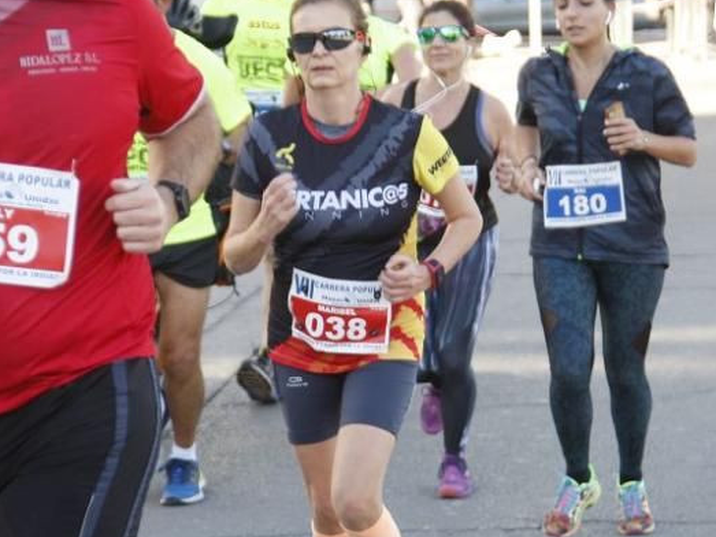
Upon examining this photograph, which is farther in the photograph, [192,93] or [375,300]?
[375,300]

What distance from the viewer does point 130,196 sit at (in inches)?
147

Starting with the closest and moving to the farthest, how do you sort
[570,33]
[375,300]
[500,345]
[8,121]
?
[8,121] → [375,300] → [570,33] → [500,345]

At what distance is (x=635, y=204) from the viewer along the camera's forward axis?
713 centimetres

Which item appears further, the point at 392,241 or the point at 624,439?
the point at 624,439

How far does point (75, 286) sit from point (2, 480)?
351 mm

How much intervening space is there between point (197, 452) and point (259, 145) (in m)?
3.08

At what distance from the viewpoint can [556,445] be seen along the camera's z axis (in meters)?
8.62

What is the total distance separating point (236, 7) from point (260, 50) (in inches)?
9.0

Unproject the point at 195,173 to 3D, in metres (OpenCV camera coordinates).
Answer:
(-0.30, -0.18, 4.10)

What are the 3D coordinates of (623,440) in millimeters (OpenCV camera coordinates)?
(876, 566, 7292)

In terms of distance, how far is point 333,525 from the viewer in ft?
18.4

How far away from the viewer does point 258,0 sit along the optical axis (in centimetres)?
1002

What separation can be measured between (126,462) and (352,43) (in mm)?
2148

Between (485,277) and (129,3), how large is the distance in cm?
414

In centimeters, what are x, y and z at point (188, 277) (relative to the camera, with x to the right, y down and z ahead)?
(-60, 3, 782)

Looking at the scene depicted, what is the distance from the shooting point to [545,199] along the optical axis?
7.17 m

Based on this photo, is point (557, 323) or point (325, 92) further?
point (557, 323)

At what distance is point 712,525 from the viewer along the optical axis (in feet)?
24.0

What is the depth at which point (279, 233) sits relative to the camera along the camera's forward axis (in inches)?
230

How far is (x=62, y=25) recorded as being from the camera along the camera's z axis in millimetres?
3774

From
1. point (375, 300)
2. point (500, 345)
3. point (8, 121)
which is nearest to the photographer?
point (8, 121)

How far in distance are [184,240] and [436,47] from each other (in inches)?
45.4
